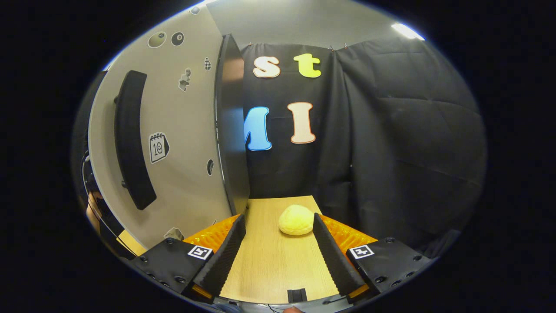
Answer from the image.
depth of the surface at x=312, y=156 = 86.0 centimetres
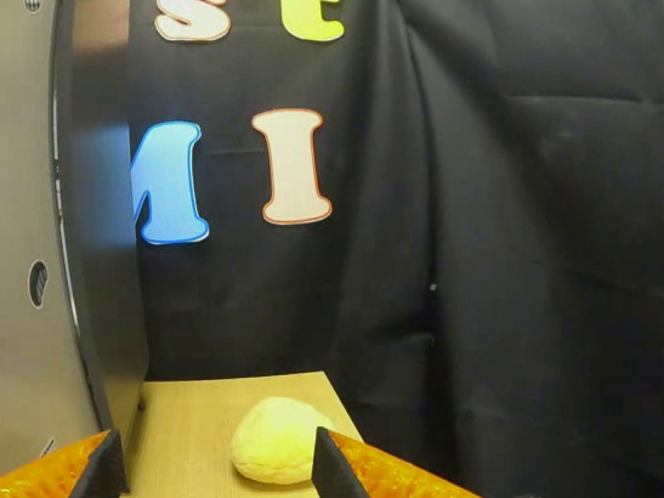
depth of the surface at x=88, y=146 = 33.1 centimetres
